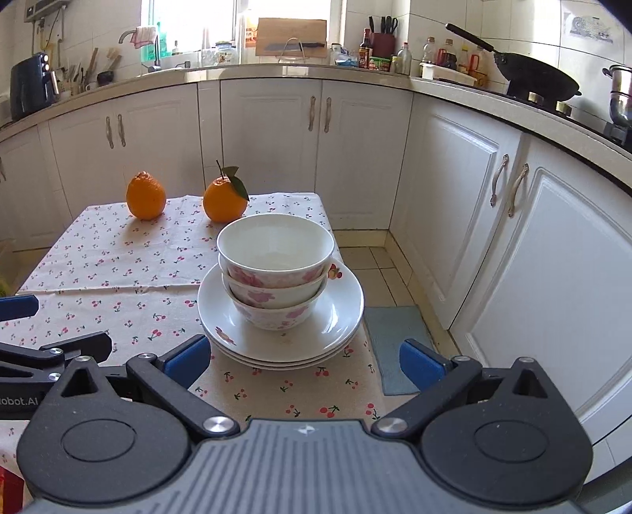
Input: Where in the image do you see any plates, and how far from the camera (in cm)?
Output: column 344, row 312, 33.7 cm
Input: Estimate how far from the lens the point at column 85, row 243 is. Tell me briefly.
Output: It's about 44.5 cm away.
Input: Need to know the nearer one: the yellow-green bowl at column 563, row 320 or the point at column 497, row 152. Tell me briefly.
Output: I can't find the yellow-green bowl in this picture.
Input: Which sits further from the lens, the point at column 345, row 151 or the point at column 534, row 229? Tell me briefly.
Output: The point at column 345, row 151 sits farther back.
